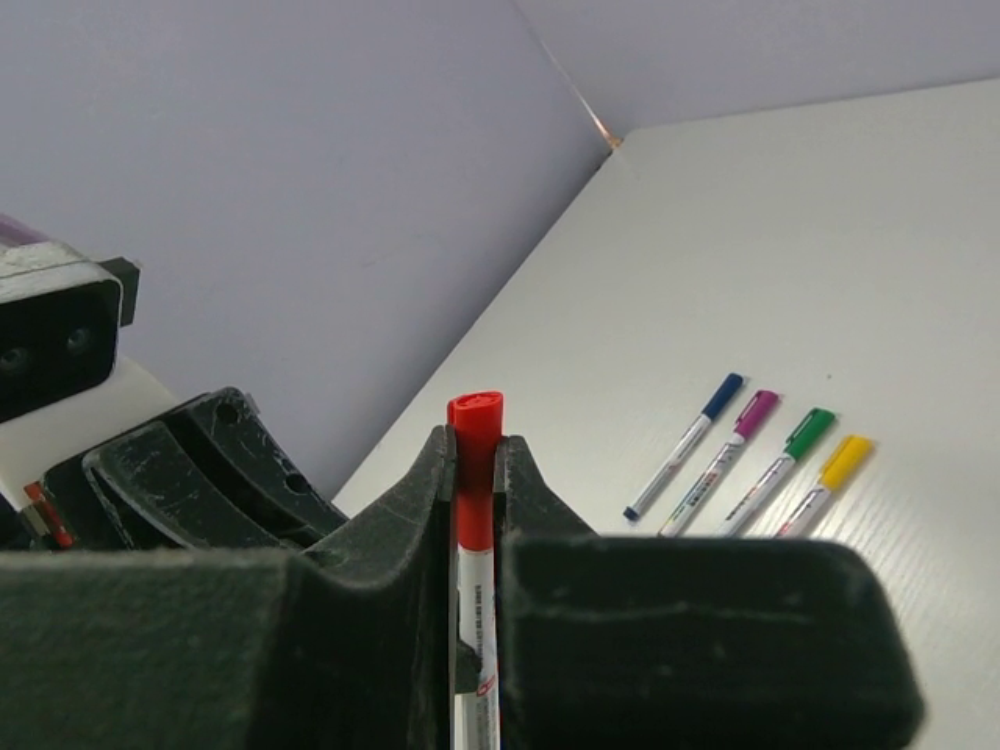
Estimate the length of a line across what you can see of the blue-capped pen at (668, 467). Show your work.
Real span: about 14.2 cm
Edges: (629, 520), (738, 375)
Apparent span = sqrt((738 - 629)^2 + (520 - 375)^2) = 181 px
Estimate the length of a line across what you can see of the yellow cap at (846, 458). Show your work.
Real span: about 4.0 cm
Edges: (825, 485), (863, 437)
Apparent span = sqrt((863 - 825)^2 + (485 - 437)^2) = 61 px
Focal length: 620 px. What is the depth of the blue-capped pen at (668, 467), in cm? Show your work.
Distance from the camera = focal length * real span / apparent span = 620 * 14.2 / 181 = 48.6 cm
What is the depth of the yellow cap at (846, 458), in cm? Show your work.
Distance from the camera = focal length * real span / apparent span = 620 * 4.0 / 61 = 40.7 cm
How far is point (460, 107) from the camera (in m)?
0.789
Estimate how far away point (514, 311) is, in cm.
76.4
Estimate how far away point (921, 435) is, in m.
0.376
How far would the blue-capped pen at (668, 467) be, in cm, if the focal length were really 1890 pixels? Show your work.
Distance from the camera = focal length * real span / apparent span = 1890 * 14.2 / 181 = 148.3 cm
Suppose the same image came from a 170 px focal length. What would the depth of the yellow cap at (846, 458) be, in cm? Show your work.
Distance from the camera = focal length * real span / apparent span = 170 * 4.0 / 61 = 11.1 cm
